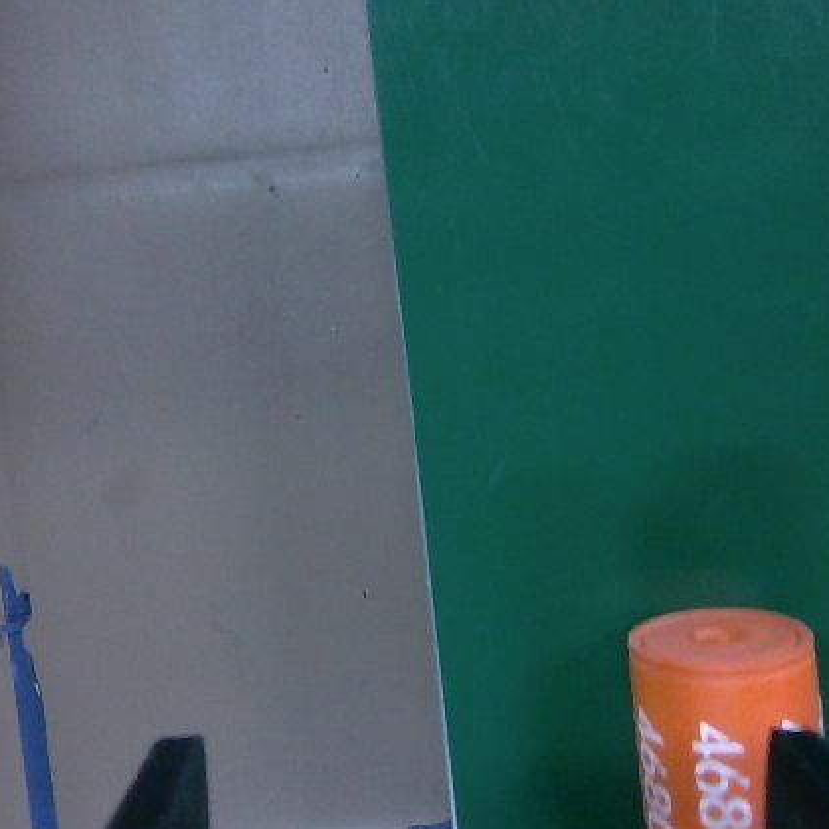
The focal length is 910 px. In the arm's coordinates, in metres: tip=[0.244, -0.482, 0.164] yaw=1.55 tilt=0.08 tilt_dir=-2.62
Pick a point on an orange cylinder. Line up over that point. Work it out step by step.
Orange cylinder: at (723, 675)
Going straight down, the gripper lands at: (472, 625)
Offset right in the picture ≈ 0.053 m
Offset up in the picture ≈ 0.002 m
Picture right, in the arm's axes = (cos(yaw), sin(yaw)) = (cos(1.55), sin(1.55)) = (0.021, 1.000)
Picture up, in the arm's axes = (-sin(yaw), cos(yaw)) = (-1.000, 0.021)
Move = offset right × picture right + offset up × picture up = 0.053 × (0.021, 1.000) + 0.002 × (-1.000, 0.021) = (-0.001, 0.053) m
Goal = tip + move = (0.244, -0.482) + (-0.001, 0.053) = (0.243, -0.429) m
Distance to move = √((-0.001)² + 0.053²) = 0.053 m
Lined up before moving (within 0.02 m)? 0.053 ≥ 0.02, so no
